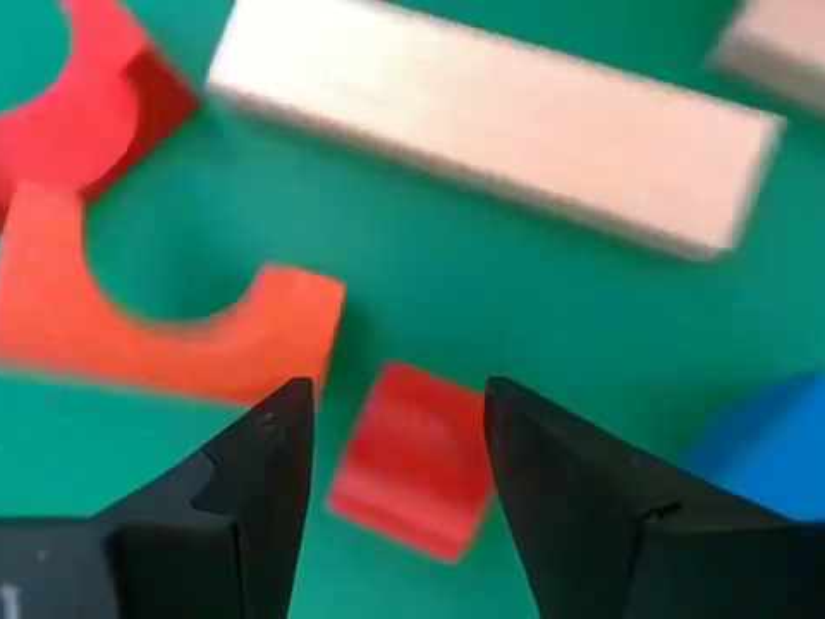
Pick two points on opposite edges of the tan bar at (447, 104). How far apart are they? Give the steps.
Actual span ≈ 12.3 cm
Edge pixels: (221, 39), (754, 193)
Span in pixels = √((754 − 221)² + (193 − 39)²) = 555 px
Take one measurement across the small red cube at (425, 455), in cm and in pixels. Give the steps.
Actual span ≈ 3.6 cm
Edge pixels: (391, 537), (456, 384)
Span in pixels = √((456 − 391)² + (537 − 384)²) = 166 px
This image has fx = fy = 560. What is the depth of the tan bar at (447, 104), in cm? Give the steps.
Depth = focal length × actual span / span in pixels = 560 × 12.3 / 555 = 12.4 cm
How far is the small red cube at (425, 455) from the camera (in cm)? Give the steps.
Depth = focal length × actual span / span in pixels = 560 × 3.6 / 166 = 12.1 cm
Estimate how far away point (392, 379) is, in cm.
12.0
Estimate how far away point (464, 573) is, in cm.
12.8
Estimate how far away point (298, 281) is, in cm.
11.7
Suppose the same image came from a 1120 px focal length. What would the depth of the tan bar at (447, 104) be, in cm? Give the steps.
Depth = focal length × actual span / span in pixels = 1120 × 12.3 / 555 = 24.8 cm
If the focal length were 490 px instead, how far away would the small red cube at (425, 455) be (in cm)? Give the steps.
Depth = focal length × actual span / span in pixels = 490 × 3.6 / 166 = 10.6 cm
